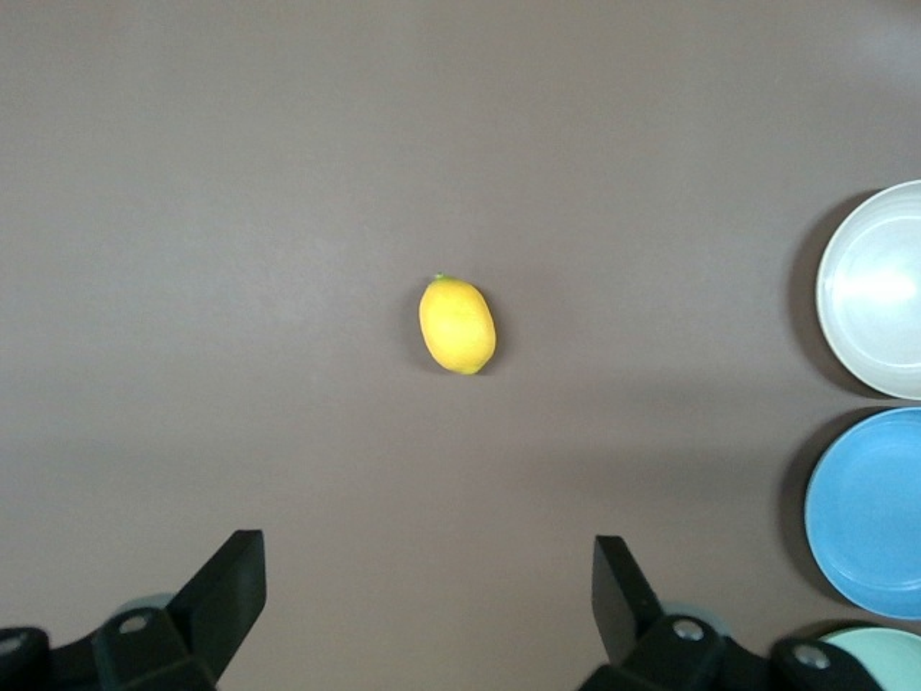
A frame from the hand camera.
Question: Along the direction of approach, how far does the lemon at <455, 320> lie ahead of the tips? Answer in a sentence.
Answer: Measured along the approach axis, the fingertips are short of the lemon at <455, 320> by 32.0 cm.

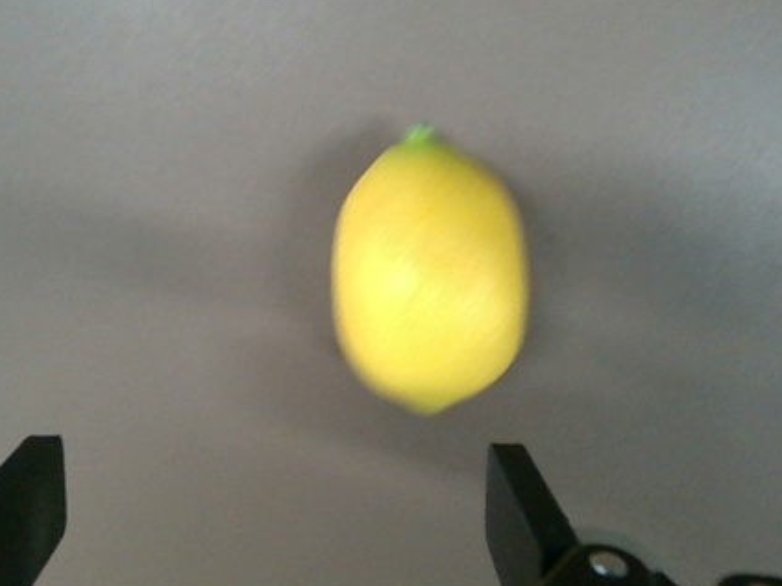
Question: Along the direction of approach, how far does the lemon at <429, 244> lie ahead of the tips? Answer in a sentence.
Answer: Measured along the approach axis, the fingertips are short of the lemon at <429, 244> by 5.9 cm.

